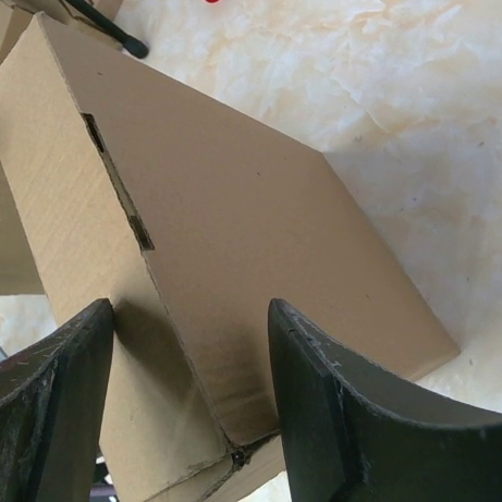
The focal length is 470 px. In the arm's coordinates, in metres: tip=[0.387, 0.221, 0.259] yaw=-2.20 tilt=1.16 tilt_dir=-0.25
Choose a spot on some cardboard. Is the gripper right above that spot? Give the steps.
Cardboard: at (134, 197)
Where the gripper would land: (191, 308)
Gap right in the image ~ -0.016 m
Gap up in the image ~ 0.037 m
Image right, in the arm's axes = (cos(yaw), sin(yaw)) = (cos(-2.20), sin(-2.20)) = (-0.589, -0.808)
Image up, in the arm's axes = (-sin(yaw), cos(yaw)) = (0.808, -0.589)
Move = gap right * image right + gap up * image up = -0.016 * (-0.589, -0.808) + 0.037 * (0.808, -0.589) = (0.039, -0.009) m
Target = tip + move = (0.387, 0.221) + (0.039, -0.009) = (0.426, 0.212) m
Length of the move = sqrt(0.039**2 + (-0.009)**2) = 0.040 m
Lined up (within 0.02 m)? 0.040 >= 0.02, so no
